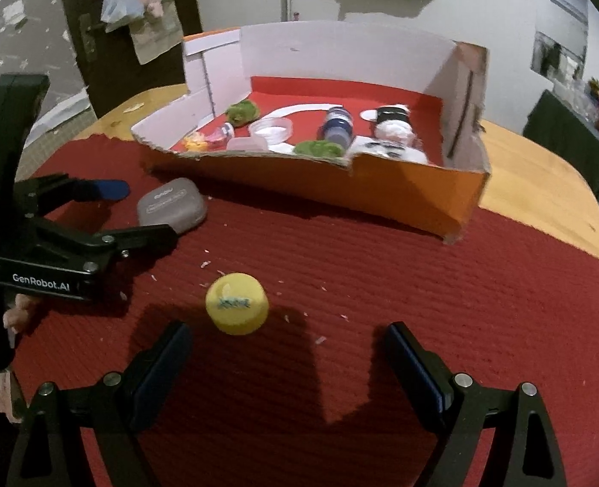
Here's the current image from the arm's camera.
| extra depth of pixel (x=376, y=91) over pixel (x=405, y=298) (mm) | 133 |
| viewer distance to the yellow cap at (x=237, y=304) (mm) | 117 |
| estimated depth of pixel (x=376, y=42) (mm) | 212 |
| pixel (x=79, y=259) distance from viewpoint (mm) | 93 |
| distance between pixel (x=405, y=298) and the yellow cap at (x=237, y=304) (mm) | 81 |
